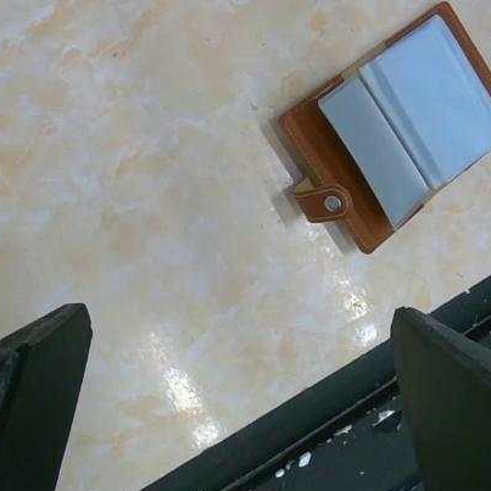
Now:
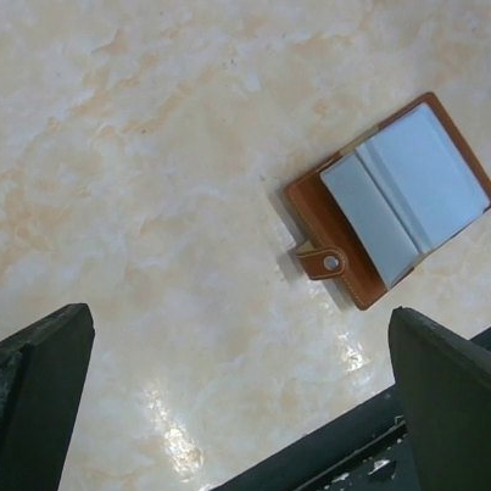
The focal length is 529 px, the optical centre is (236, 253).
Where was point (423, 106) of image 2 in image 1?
[436, 19]
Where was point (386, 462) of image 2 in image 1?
[391, 412]
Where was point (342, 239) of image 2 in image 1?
[344, 175]
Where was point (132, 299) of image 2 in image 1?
[111, 248]
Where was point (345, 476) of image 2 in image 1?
[348, 429]
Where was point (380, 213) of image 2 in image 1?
[387, 145]
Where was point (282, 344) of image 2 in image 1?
[279, 292]
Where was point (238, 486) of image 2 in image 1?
[235, 444]
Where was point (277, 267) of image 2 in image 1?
[272, 208]
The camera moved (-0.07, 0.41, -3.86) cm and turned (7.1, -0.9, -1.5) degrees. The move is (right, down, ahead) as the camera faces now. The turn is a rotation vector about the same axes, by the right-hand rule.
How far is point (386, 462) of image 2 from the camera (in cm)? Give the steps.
In image 1: (391, 412)
Lens distortion: small
Without the rotation = (391, 412) rotated by (-7.1, 0.9, 1.5) degrees = (402, 492)
Parallax in y = 492 − 462 = 30 px
Pixels from centre = 492 − 253 = 239 px
Depth = (focal length × move down − pixels from centre × move ahead) ÷ parallax = (529 × 0.41 − 239 × (-3.86)) ÷ 30 = (216.89 − (-922.54)) ÷ 30 = 1139.43 ÷ 30 = 38.0 cm
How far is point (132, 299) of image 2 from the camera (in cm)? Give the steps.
In image 1: (111, 248)
Lens distortion: small
Without the rotation = (111, 248) rotated by (-7.1, 0.9, 1.5) degrees = (118, 311)
Parallax in x = 118 − 132 = -14 px
Pixels from centre = 118 − 236 = -118 px
Depth = (focal length × move right − pixels from centre × move ahead) ÷ parallax = (529 × (-0.07) − (-118) × (-3.86)) ÷ (-14) = (-37.03 − 455.48) ÷ (-14) = -492.51 ÷ (-14) = 35.2 cm
